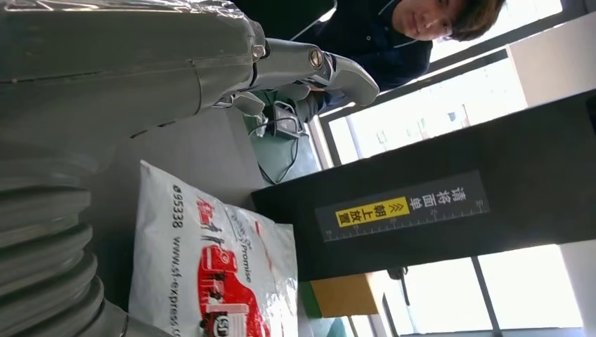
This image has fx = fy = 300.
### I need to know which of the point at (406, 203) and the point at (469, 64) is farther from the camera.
point at (469, 64)

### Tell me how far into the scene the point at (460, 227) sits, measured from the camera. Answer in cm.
33.7

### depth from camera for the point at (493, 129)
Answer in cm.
32.0

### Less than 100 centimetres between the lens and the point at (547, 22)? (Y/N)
N.

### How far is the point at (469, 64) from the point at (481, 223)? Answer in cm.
234.4

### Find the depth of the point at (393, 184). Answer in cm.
35.8

